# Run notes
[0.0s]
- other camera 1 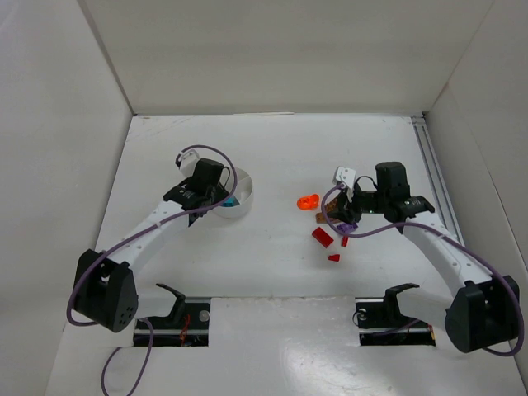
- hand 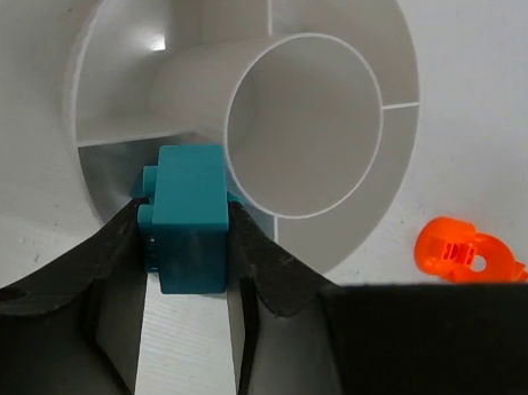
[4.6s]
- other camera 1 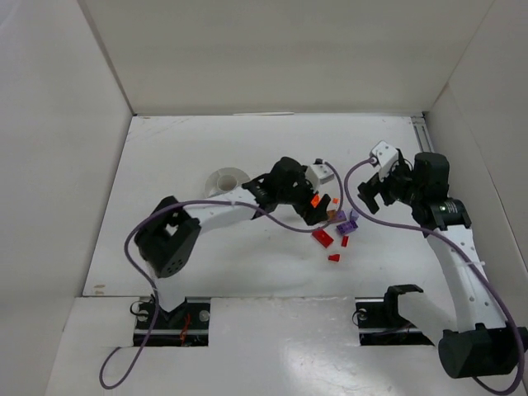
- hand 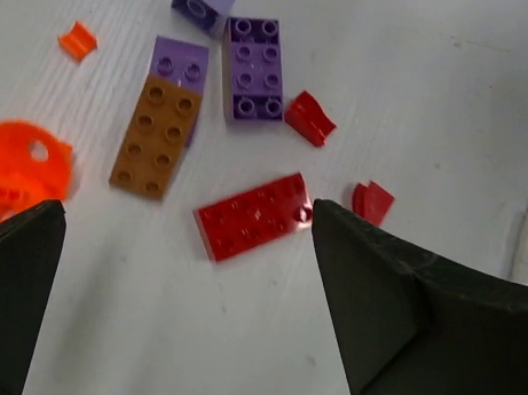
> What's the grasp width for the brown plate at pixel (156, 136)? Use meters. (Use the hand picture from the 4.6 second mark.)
about 0.030 m
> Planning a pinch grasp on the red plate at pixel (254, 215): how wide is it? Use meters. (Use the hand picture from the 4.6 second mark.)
about 0.030 m
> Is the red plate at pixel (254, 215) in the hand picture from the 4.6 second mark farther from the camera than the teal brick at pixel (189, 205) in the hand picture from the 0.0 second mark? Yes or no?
yes
